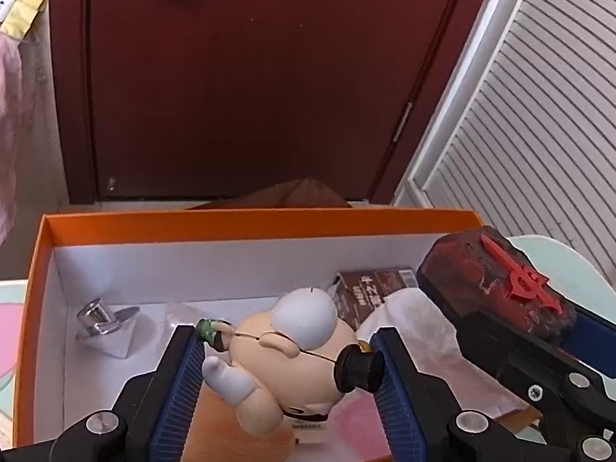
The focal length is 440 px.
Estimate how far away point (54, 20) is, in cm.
59.8
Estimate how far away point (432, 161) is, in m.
0.98
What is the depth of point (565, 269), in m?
0.34
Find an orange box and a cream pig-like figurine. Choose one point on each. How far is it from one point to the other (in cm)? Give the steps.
Orange box: pixel (227, 262), depth ≈ 21.4 cm
Cream pig-like figurine: pixel (279, 375), depth ≈ 9.7 cm
Gap in the image plane ≈ 3.1 cm
Depth gap = 21.4 - 9.7 = 11.7 cm
Distance = √(gap in the image plane² + depth gap²) = √(3.1² + 11.7²) = 12.1 cm
